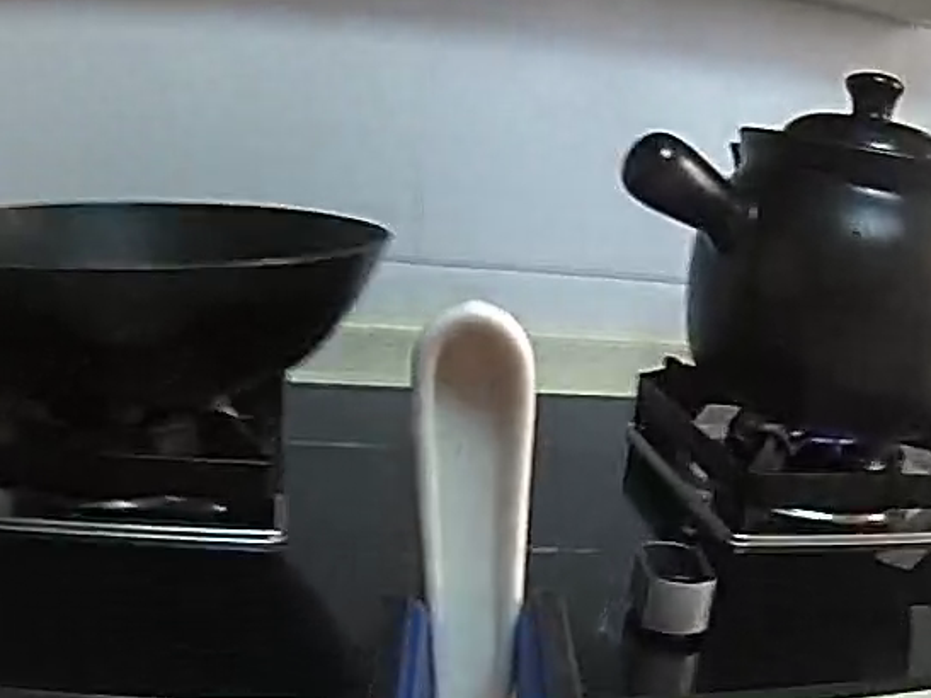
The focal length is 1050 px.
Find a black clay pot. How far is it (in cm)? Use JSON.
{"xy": [834, 271], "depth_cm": 59.1}
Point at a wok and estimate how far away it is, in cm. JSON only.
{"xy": [121, 288], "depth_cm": 45.9}
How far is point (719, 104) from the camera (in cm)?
91.7
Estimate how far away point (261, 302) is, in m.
0.499
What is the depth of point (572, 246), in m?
0.927
